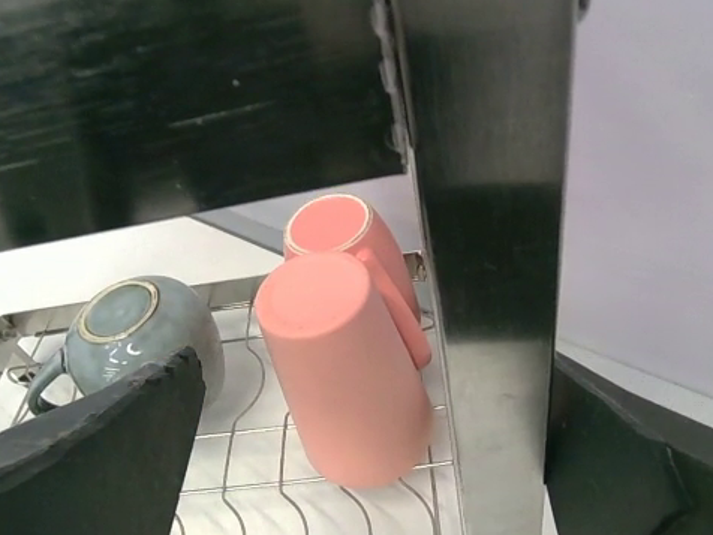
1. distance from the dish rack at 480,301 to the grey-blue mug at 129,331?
Approx. 31.6 cm
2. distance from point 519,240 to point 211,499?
Approx. 40.0 cm
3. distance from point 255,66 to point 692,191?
Approx. 28.2 cm
